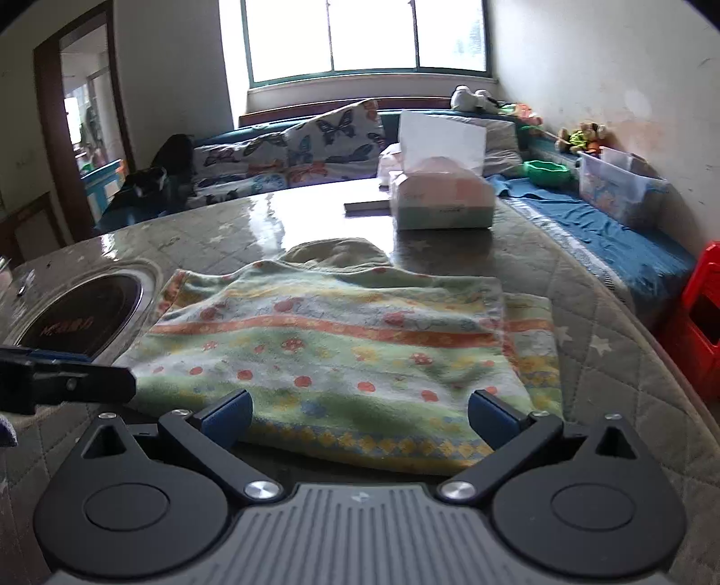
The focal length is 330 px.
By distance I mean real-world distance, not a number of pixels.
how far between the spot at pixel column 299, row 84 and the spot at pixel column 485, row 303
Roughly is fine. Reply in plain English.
My estimate is 267 centimeters.

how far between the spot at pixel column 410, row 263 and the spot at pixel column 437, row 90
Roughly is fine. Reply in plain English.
My estimate is 268 centimeters.

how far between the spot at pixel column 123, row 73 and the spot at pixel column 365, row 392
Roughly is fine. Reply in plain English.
My estimate is 259 centimeters.

